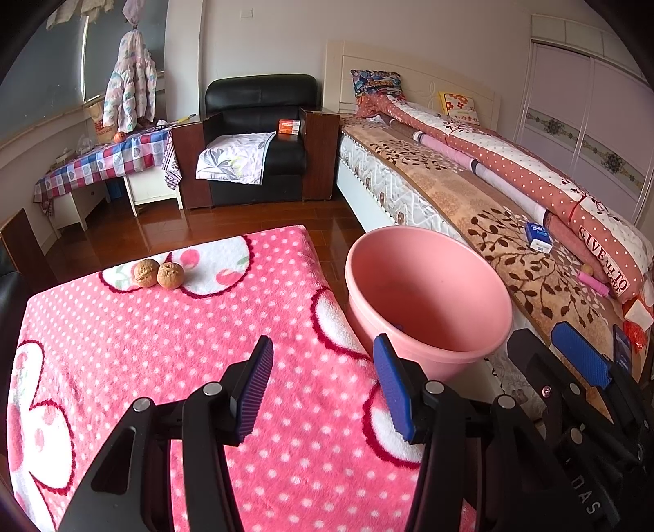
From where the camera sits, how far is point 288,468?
15.5 cm

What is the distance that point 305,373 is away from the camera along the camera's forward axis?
0.726 feet

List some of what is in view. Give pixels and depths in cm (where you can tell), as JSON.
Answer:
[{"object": "pink plastic bucket", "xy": [428, 294], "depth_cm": 41.6}, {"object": "checked-cloth side table", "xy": [101, 158]}, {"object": "black armchair", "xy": [285, 155], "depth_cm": 123.1}, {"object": "pink polka-dot blanket", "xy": [164, 347], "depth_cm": 22.1}]

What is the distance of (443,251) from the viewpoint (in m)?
0.36

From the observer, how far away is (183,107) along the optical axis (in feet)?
4.42

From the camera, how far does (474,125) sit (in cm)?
153.8

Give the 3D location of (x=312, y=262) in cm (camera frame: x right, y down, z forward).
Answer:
(-1.6, -1.9, 32.9)

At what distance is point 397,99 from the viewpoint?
119.9 cm

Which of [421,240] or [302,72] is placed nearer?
[421,240]

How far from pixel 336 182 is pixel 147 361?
1451mm

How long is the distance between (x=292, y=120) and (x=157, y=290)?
1.53 metres

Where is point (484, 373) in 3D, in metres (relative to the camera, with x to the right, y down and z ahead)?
(0.354, 0.214, 0.448)

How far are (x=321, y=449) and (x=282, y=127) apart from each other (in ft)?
5.49

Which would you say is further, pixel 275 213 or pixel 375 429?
pixel 275 213

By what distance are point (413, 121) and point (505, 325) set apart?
1127 millimetres

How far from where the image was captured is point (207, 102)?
1318 millimetres

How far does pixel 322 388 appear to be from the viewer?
210 mm

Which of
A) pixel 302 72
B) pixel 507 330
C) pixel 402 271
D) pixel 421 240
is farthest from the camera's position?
pixel 302 72
